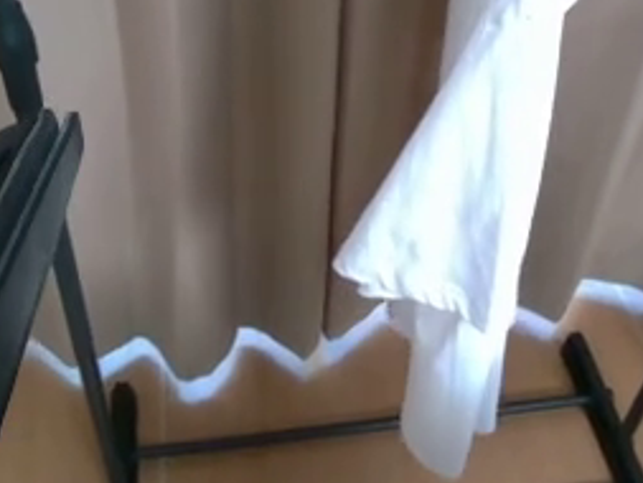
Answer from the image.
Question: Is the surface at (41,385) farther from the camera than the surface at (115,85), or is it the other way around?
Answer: The surface at (41,385).

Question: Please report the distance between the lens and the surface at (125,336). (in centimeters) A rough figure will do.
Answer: Approx. 139 centimeters.

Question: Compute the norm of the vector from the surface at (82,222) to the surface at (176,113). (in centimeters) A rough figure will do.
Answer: Approx. 25 centimeters.

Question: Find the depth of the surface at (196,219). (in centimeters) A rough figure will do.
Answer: Approx. 117 centimeters.

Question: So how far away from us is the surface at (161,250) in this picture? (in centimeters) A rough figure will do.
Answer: Approx. 120 centimeters.

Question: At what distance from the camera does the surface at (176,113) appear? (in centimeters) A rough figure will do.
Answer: Approx. 102 centimeters.

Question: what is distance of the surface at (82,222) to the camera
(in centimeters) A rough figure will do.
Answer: Approx. 116 centimeters.

